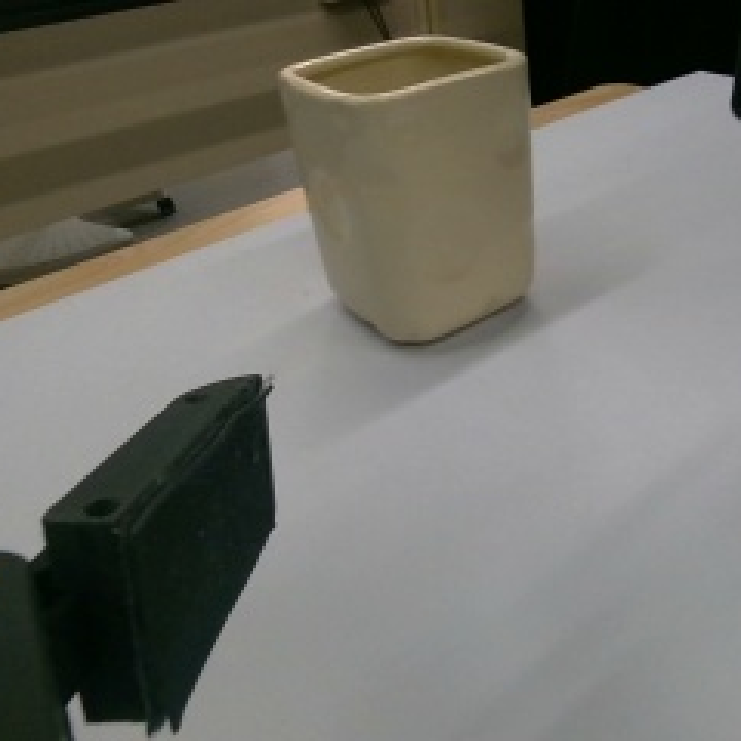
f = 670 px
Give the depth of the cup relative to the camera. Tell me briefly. Around 23.0cm.
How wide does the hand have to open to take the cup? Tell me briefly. The cup: about 9.3cm.
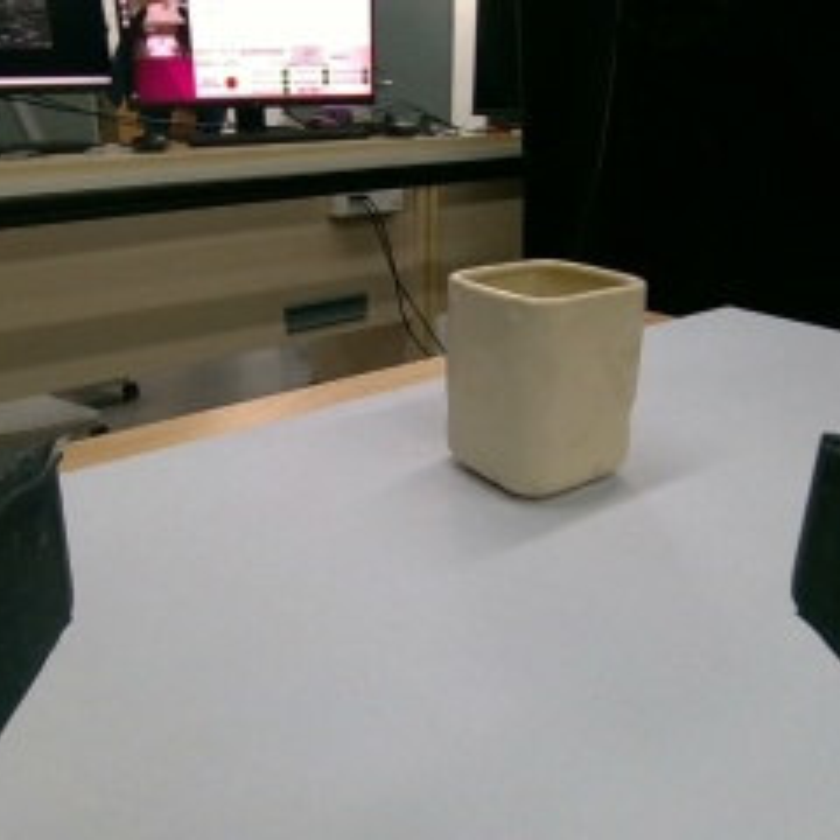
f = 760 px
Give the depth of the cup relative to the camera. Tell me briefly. Around 35.2cm.
